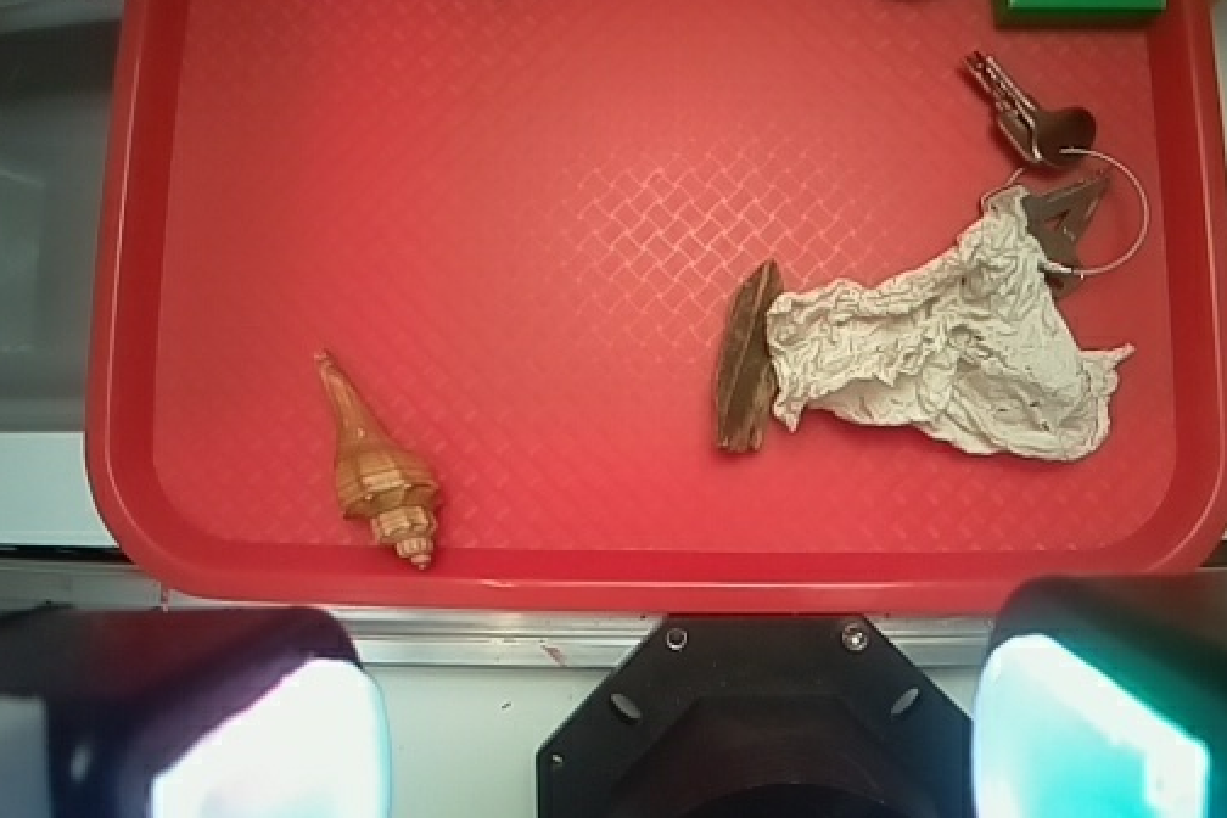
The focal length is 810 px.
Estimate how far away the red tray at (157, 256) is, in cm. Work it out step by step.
Real size ≈ 41.7 cm
Edges: (105, 199), (1225, 209)
Apparent size = sqrt((1225 - 105)^2 + (209 - 199)^2) = 1120 px
Depth = focal length * real size / apparent size = 810 * 41.7 / 1120 = 30.2 cm
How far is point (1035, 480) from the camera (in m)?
0.287
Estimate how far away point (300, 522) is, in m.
0.295
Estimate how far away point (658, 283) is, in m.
0.300
